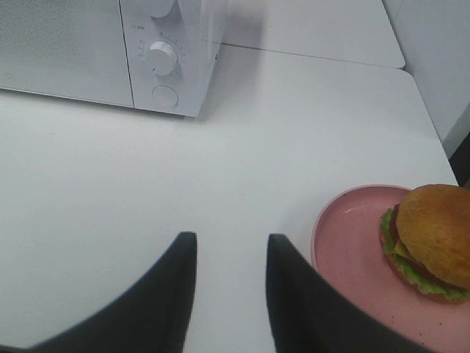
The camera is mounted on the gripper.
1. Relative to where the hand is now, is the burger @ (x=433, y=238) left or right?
Right.
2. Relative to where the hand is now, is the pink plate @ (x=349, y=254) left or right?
Right.
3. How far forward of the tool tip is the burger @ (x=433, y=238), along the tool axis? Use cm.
Approx. 17.3 cm.
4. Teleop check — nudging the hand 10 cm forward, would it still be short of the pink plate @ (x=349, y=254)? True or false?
True.
